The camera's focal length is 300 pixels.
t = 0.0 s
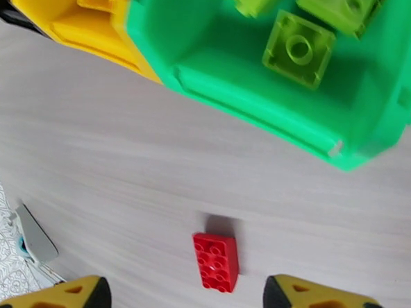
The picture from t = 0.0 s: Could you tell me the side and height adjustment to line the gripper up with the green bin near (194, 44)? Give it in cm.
left 0.0cm, up 6.3cm

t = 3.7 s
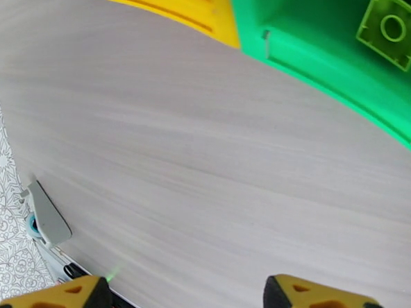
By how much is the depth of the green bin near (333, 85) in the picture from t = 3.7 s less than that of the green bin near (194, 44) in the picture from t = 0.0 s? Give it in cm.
3.5cm

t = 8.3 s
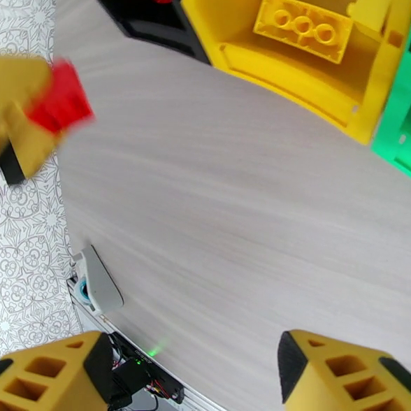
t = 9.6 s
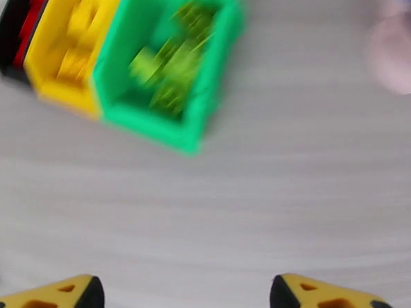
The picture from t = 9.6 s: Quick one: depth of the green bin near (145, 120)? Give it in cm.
approximately 29.6cm

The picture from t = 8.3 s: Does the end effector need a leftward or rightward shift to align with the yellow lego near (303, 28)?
right

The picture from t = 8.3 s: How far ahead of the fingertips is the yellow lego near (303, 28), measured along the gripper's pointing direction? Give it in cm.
approximately 12.9cm

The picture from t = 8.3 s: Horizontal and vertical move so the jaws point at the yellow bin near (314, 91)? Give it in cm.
right 6.2cm, up 7.2cm

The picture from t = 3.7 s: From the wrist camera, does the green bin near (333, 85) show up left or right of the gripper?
right

